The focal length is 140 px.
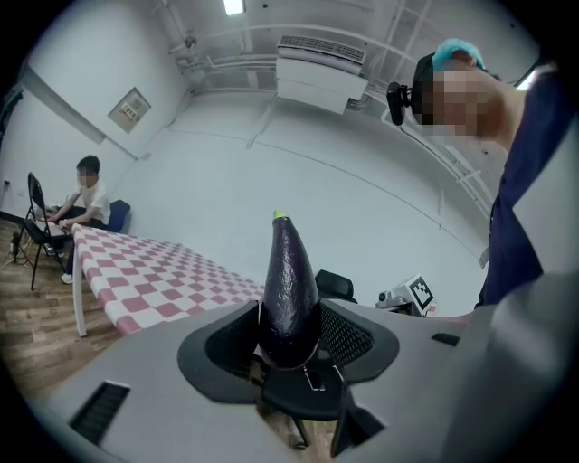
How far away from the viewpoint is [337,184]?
1.31 metres

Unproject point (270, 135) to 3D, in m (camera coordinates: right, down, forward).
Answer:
(-0.224, -1.170, 1.434)

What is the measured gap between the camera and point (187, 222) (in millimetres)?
1249

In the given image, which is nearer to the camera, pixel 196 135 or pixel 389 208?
pixel 389 208

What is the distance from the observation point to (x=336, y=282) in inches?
42.02

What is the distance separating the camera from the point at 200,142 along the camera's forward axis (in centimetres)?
143.7

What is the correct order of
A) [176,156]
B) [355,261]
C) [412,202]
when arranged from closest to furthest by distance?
[355,261], [412,202], [176,156]

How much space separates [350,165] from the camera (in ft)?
4.45

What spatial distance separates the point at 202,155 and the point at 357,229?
1.98 meters

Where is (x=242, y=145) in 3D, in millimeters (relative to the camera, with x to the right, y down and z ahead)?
(-549, -1027, 1404)

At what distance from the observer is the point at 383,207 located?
127.1cm

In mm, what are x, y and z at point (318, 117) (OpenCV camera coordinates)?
(394, -1551, 1495)

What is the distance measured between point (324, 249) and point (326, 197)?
1.640 feet

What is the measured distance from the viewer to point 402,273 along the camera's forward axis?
1.16m

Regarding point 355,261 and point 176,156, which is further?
point 176,156

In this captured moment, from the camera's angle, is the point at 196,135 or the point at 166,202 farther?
the point at 196,135

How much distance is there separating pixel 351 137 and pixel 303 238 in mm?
1439

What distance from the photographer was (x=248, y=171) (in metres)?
1.34

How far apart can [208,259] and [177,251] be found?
1.001ft

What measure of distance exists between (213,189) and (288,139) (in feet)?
3.35

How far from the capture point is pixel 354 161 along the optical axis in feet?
4.49

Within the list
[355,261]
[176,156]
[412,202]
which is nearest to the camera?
[355,261]

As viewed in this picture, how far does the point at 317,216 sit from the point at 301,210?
0.16 m
